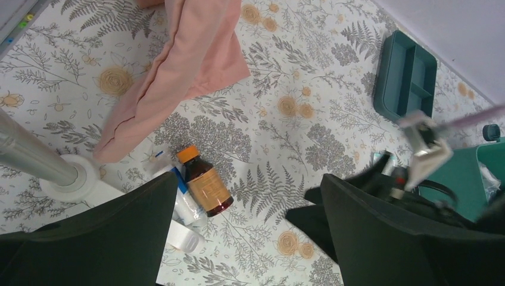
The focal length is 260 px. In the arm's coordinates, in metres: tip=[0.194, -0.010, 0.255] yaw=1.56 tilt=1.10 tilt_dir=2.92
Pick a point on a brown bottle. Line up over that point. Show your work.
Brown bottle: pixel (209, 190)
Going straight down, the gripper lands at: (190, 186)
Gap right in the image: about 0.023 m
Gap up in the image: about -0.005 m
Image right, in the arm's axes = (cos(yaw), sin(yaw)) = (cos(1.56), sin(1.56)) = (0.011, 1.000)
Image up, in the arm's axes = (-sin(yaw), cos(yaw)) = (-1.000, 0.011)
Move = gap right * image right + gap up * image up = 0.023 * (0.011, 1.000) + (-0.005) * (-1.000, 0.011) = (0.005, 0.023) m
New position = tip + move = (0.194, -0.010) + (0.005, 0.023) = (0.199, 0.013) m
Length of the move = sqrt(0.005^2 + 0.023^2) = 0.024 m
Lined up before moving (within 0.02 m)? 0.024 >= 0.02, so no
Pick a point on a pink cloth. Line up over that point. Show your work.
Pink cloth: pixel (199, 65)
Going straight down, the gripper lands at: (190, 186)
Gap right in the image: about -0.021 m (measured in the arm's xy plane; from this camera angle, the point appears right of the landing spot)
Gap up in the image: about 0.101 m
Image right, in the arm's axes = (cos(yaw), sin(yaw)) = (cos(1.56), sin(1.56)) = (0.011, 1.000)
Image up, in the arm's axes = (-sin(yaw), cos(yaw)) = (-1.000, 0.011)
Move = gap right * image right + gap up * image up = -0.021 * (0.011, 1.000) + 0.101 * (-1.000, 0.011) = (-0.101, -0.020) m
New position = tip + move = (0.194, -0.010) + (-0.101, -0.020) = (0.093, -0.030) m
Length of the move = sqrt((-0.101)^2 + (-0.020)^2) = 0.103 m
Lined up before moving (within 0.02 m)? 0.103 >= 0.02, so no
